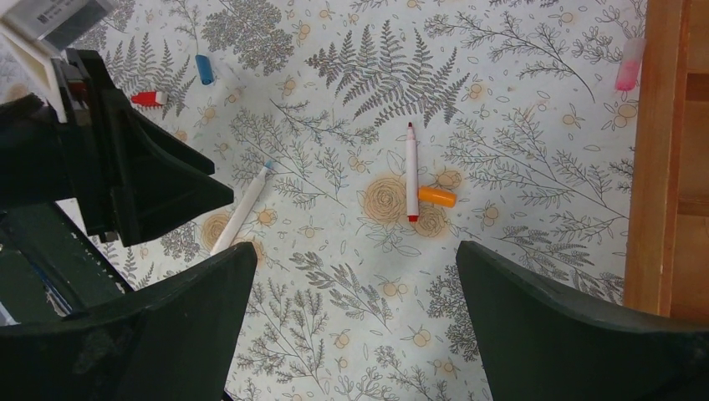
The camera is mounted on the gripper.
The orange cap sideways from the fingers: how far?
0.068 m right
So is the white pen at pixel 412,162 left of the fingers, or right of them?
right
Compute the depth of the white pen at pixel 412,162 in camera coordinates.
0.313 m
The orange cap — depth?
0.301 m
